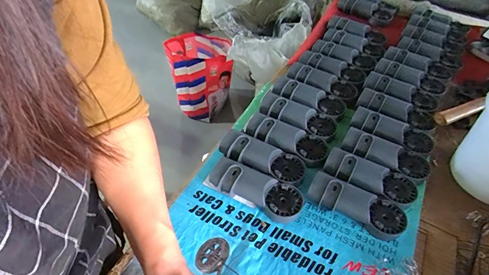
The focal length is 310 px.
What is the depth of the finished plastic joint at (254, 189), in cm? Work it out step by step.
Endpoints: (214, 167), (300, 212)
Real size: about 16.8 cm
Size in pixels = sqrt((300 - 214)^2 + (212 - 167)^2) = 97 px
Depth = focal length * real size / size in pixels = 310 * 16.8 / 97 = 53.7 cm
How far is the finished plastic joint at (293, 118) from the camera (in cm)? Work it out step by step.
Endpoints: (262, 100), (335, 131)
Real size: about 16.4 cm
Size in pixels = sqrt((335 - 262)^2 + (131 - 100)^2) = 79 px
Depth = focal length * real size / size in pixels = 310 * 16.4 / 79 = 64.4 cm
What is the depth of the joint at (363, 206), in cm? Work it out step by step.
Endpoints: (310, 183), (404, 229)
Real size: about 17.6 cm
Size in pixels = sqrt((404 - 310)^2 + (229 - 183)^2) = 105 px
Depth = focal length * real size / size in pixels = 310 * 17.6 / 105 = 52.0 cm
